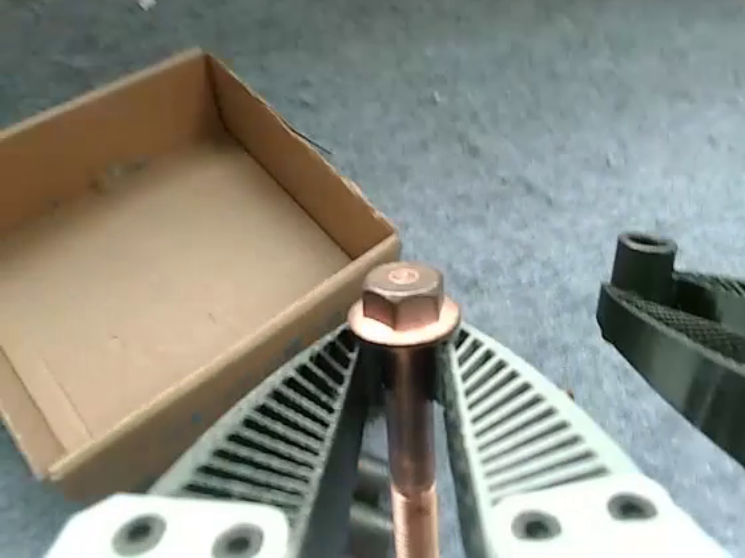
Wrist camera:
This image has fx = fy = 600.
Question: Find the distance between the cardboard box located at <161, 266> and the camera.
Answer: 29.4 cm

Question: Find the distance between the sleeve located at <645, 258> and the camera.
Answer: 18.5 cm

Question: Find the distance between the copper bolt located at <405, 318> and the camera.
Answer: 11.7 cm

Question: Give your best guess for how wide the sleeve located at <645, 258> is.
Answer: 1.9 cm

